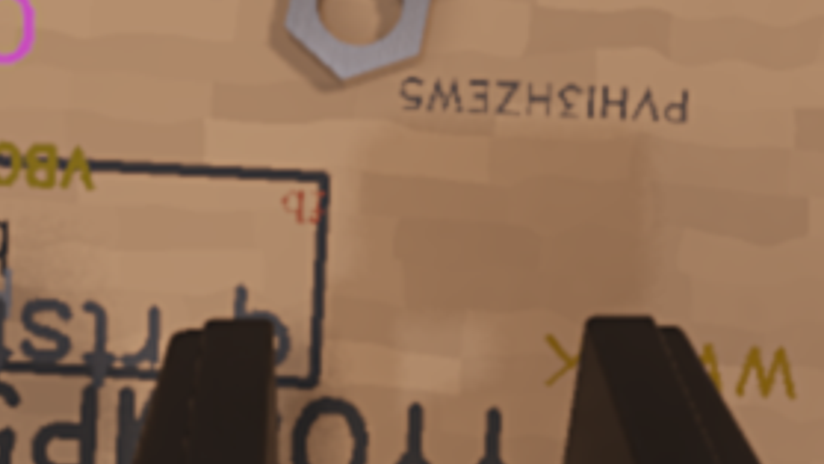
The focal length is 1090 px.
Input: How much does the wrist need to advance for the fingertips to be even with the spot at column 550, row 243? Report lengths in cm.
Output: 10.2 cm
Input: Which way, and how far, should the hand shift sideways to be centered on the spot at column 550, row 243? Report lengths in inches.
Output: 1.4 in to the right
